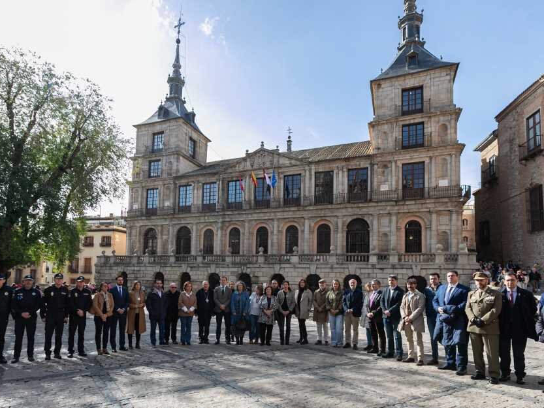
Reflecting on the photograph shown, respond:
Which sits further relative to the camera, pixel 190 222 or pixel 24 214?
pixel 190 222

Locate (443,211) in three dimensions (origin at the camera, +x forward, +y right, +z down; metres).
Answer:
(27.00, 10.31, 0.43)

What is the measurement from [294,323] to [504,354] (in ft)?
30.8

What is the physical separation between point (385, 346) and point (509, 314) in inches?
117

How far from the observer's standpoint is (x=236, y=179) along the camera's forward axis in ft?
110

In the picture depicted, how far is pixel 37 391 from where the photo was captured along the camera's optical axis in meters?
5.96

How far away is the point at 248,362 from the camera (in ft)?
26.7

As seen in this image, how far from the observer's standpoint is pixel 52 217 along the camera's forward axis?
1685cm

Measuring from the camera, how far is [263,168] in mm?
32706

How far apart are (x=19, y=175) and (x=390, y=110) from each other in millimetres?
22993

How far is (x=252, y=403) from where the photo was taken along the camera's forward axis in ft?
18.0

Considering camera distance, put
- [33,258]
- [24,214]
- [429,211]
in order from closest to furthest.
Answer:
1. [24,214]
2. [33,258]
3. [429,211]

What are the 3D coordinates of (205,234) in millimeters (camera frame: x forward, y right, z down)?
(33870, -5247, 2352)

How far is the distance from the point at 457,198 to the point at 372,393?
22.9 meters

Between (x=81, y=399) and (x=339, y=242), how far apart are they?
24.6m

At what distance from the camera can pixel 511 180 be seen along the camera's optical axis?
90.0 ft

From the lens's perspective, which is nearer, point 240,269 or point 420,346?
point 420,346

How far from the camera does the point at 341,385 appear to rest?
650cm

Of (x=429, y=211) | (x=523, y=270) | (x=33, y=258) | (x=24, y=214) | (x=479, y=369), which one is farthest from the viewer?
(x=429, y=211)

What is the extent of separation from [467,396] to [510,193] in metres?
25.0

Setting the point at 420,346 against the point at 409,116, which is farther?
the point at 409,116

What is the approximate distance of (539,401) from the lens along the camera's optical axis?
5.85m

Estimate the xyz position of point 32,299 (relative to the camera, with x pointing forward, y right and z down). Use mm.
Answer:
(8187, -4647, 1861)
